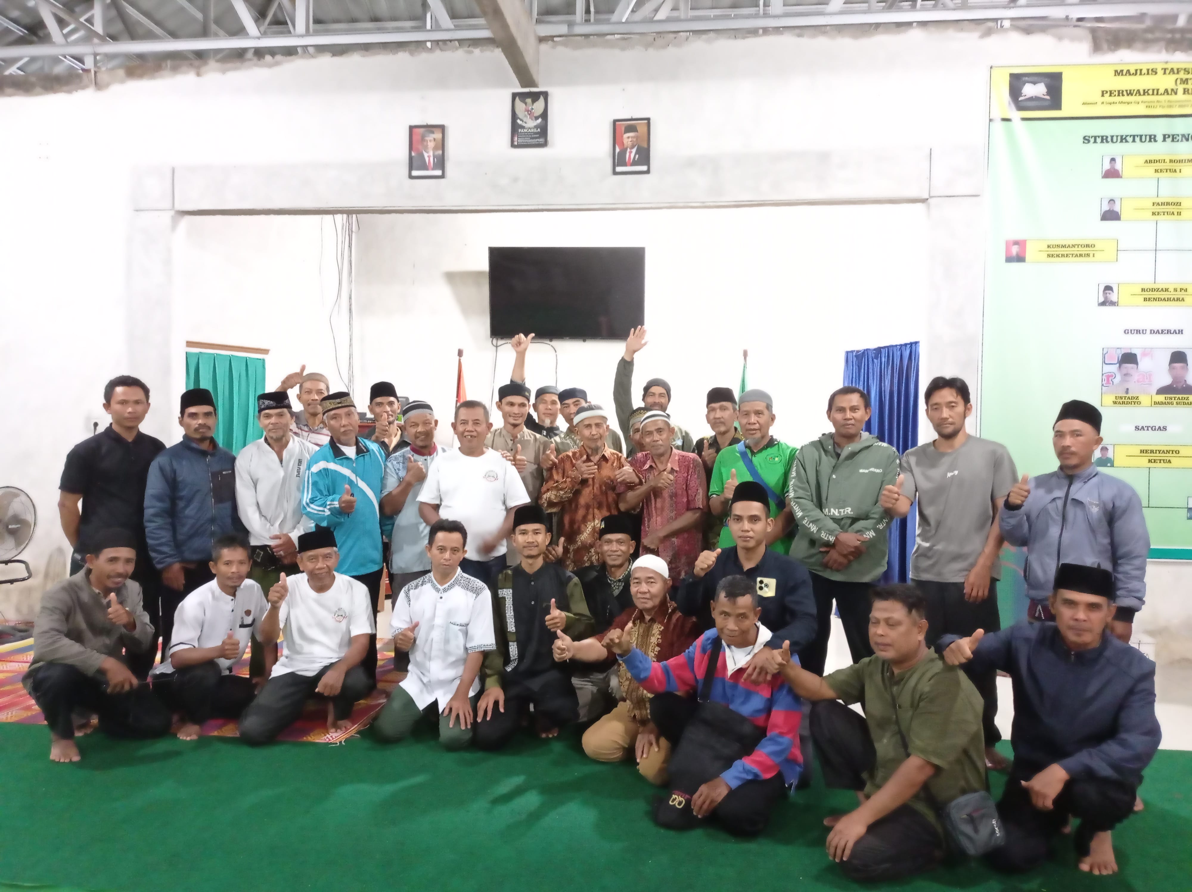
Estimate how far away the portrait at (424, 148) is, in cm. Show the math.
Endpoints: (427, 125), (427, 178)
Real size ≈ 34.7 cm
Size in the image = 178 − 125 = 53 px
Focal length ≈ 960 px
Distance from the camera = focal length × real size ÷ size in the image = 960 × 34.7 ÷ 53 = 628.5 cm
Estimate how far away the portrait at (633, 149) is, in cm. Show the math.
Endpoints: (631, 118), (631, 173)
Real size ≈ 35.5 cm
Size in the image = 173 − 118 = 55 px
Distance from the camera = focal length × real size ÷ size in the image = 960 × 35.5 ÷ 55 = 619.6 cm
